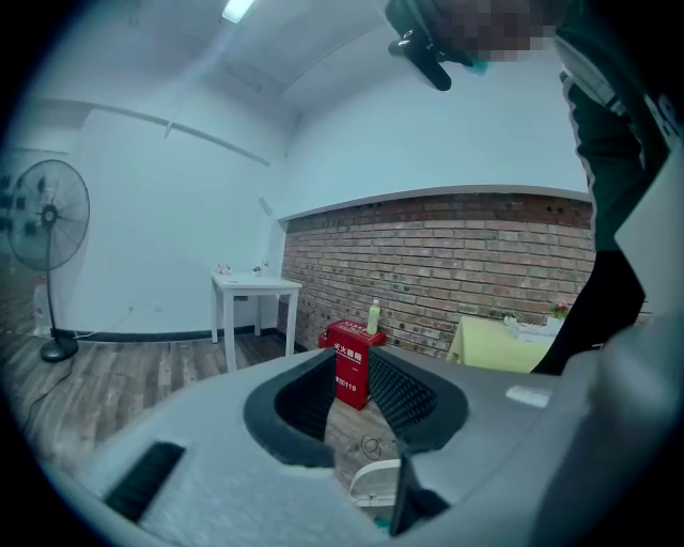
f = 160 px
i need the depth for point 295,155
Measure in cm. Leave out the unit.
165.2
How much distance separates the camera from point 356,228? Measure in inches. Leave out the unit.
48.0
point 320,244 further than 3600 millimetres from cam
No
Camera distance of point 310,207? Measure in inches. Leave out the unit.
53.5
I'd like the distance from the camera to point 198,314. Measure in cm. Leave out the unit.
127.3
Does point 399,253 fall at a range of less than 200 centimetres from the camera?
Yes
